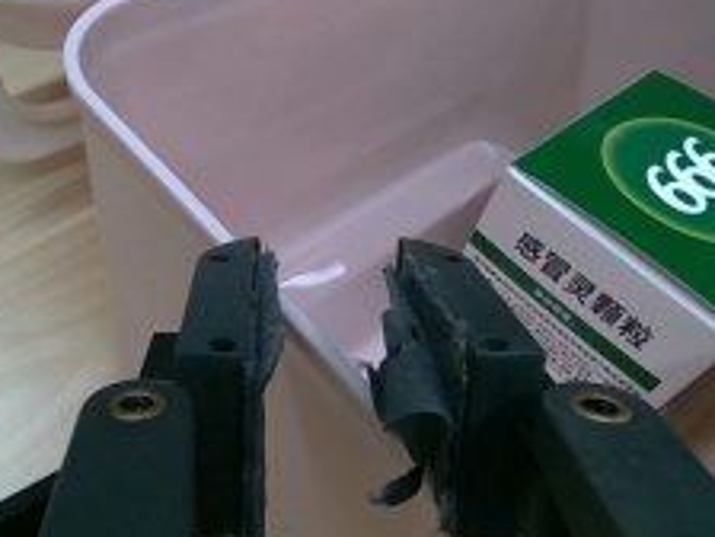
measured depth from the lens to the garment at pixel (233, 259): Garment not found
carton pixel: (697, 183)
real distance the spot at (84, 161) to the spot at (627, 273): 20.9 cm
